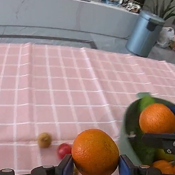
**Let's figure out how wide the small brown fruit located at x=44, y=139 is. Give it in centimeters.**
2.6 cm.

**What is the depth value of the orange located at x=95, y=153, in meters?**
0.139 m.

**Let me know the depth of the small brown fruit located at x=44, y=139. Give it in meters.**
0.285 m.

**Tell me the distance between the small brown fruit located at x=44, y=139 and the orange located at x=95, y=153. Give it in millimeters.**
168 mm.

